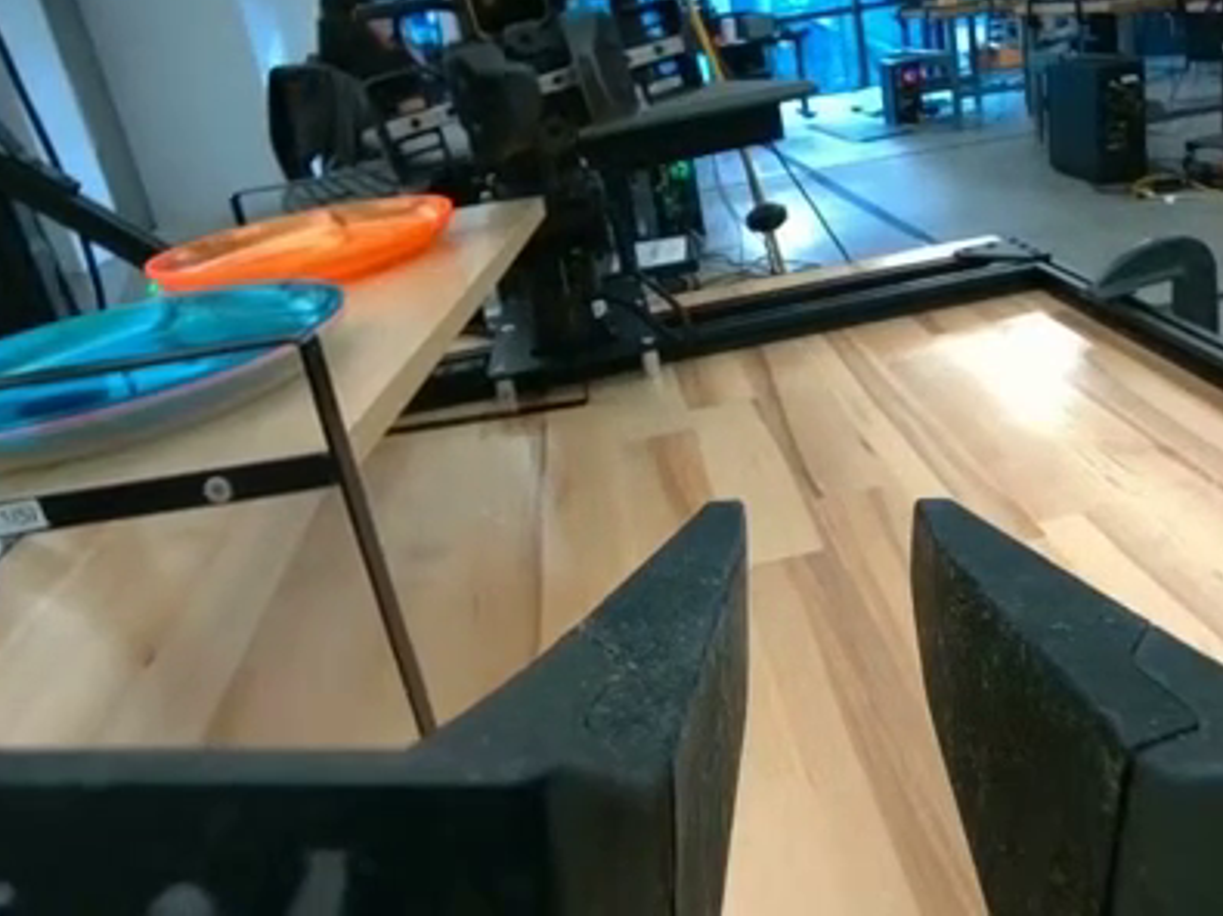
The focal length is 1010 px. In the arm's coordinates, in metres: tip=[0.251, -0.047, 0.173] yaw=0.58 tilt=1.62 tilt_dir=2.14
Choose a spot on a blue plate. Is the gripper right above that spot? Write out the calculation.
Blue plate: pixel (66, 419)
Spot straight below the gripper: below the image
Error right in the image ≈ -0.209 m
Error up in the image ≈ 0.167 m
Image right, in the arm's axes = (cos(yaw), sin(yaw)) = (cos(0.58), sin(0.58)) = (0.836, 0.548)
Image up, in the arm's axes = (-sin(yaw), cos(yaw)) = (-0.548, 0.836)
Move = error right × image right + error up × image up = -0.209 × (0.836, 0.548) + 0.167 × (-0.548, 0.836) = (-0.266, 0.025) m
Target = tip + move = (0.251, -0.047) + (-0.266, 0.025) = (-0.015, -0.022) m
Distance to move = √((-0.266)² + 0.025²) = 0.267 m
Lined up (within 0.02 m)? 0.267 ≥ 0.02, so no
